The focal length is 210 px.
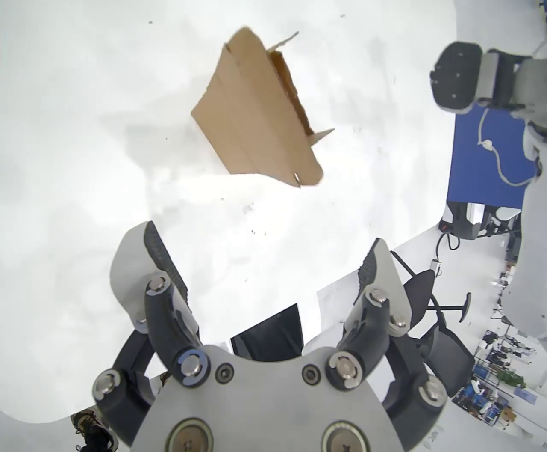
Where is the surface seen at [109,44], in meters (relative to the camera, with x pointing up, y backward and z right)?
(0.172, -0.170, -0.145)

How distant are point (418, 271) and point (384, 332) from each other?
9.156ft

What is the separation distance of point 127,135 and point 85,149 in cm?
3.9

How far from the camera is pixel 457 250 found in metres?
2.672

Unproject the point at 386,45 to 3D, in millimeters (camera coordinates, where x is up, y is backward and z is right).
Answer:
(332, -339, 214)

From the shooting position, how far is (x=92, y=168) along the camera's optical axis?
187mm

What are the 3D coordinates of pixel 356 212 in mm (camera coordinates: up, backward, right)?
(37, -401, 177)

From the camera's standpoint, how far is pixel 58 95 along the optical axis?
16.0 cm

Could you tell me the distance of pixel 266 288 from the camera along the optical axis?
0.335m

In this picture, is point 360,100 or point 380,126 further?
point 380,126

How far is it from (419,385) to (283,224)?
266mm

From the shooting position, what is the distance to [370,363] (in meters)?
0.064

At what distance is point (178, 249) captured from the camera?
0.811ft

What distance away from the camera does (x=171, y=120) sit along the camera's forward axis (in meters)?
0.212

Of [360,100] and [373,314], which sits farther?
[360,100]

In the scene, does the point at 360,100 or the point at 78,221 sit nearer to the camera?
the point at 78,221

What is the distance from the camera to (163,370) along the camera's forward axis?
26.0 cm

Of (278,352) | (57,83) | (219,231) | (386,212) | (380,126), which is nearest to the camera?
(57,83)

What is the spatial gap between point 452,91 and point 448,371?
165.1cm

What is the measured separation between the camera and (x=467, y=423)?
0.259 m

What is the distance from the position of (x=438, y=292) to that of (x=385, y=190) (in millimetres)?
3218

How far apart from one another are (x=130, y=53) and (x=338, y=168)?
0.312 metres

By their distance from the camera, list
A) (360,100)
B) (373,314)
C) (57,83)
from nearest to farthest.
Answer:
1. (373,314)
2. (57,83)
3. (360,100)
